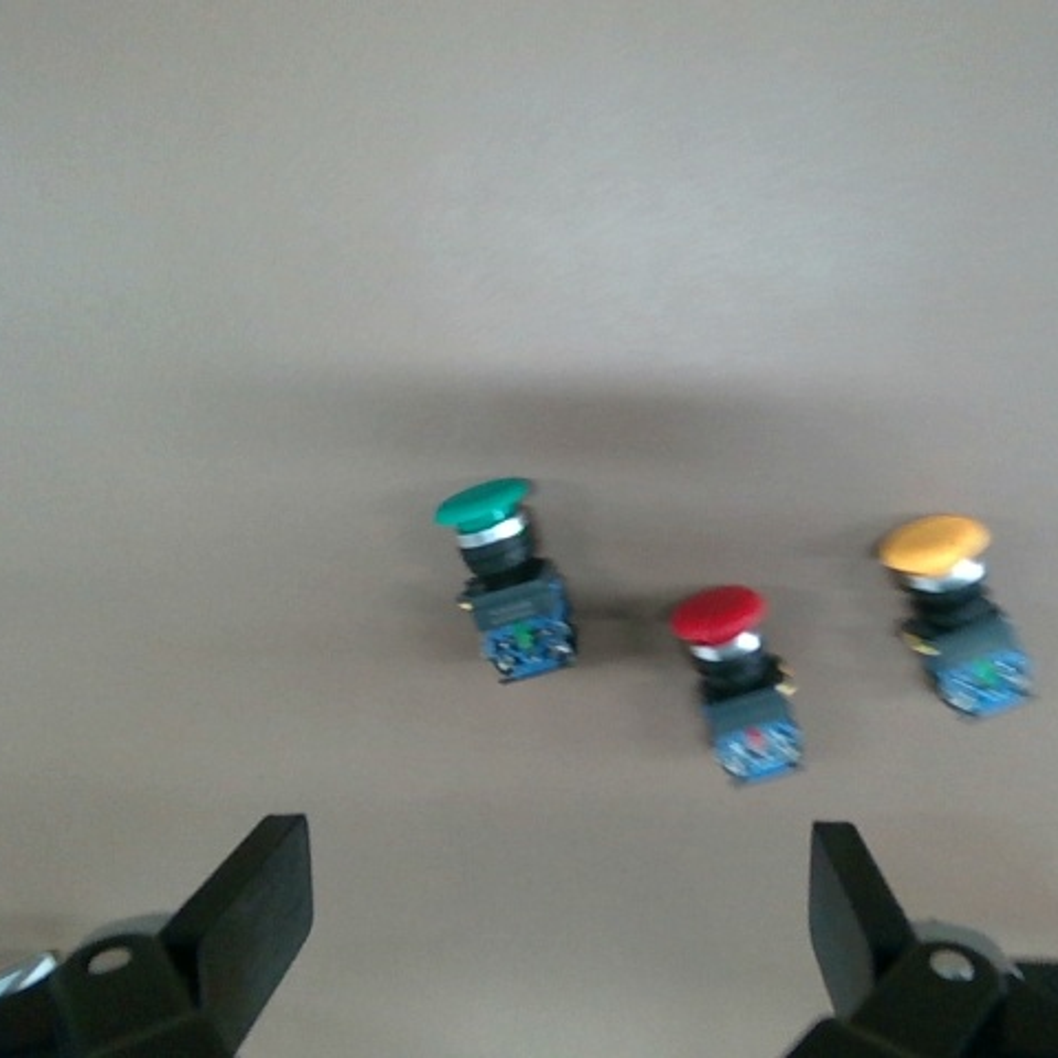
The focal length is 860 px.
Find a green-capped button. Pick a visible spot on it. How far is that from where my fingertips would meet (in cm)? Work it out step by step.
Where the fingertips would meet: at (568, 843), depth ~ 16.4 cm
Green-capped button: at (483, 505), depth ~ 33.5 cm
Forward = object depth - fingertip depth = 33.5 - 16.4 = 17.1 cm
Right of the fingertips ~ -4.4 cm
Down from the fingertips ~ -7.0 cm
Total distance = sqrt(forward**2 + right**2 + down**2) = sqrt(17.1**2 + (-4.4)**2 + (-7.0)**2) = 19.0 cm
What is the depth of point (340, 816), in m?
0.398
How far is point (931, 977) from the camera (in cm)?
10.2
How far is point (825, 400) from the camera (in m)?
0.348
